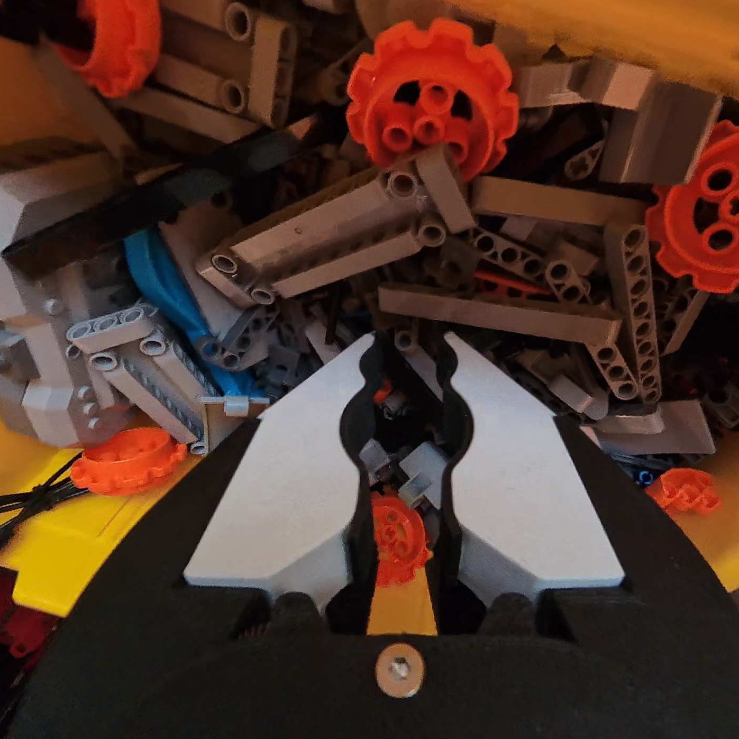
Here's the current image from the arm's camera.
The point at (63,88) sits 0.132 m from the camera.
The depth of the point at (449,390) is 0.103 m.
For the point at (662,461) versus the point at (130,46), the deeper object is the point at (662,461).
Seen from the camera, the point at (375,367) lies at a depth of 0.129 m.
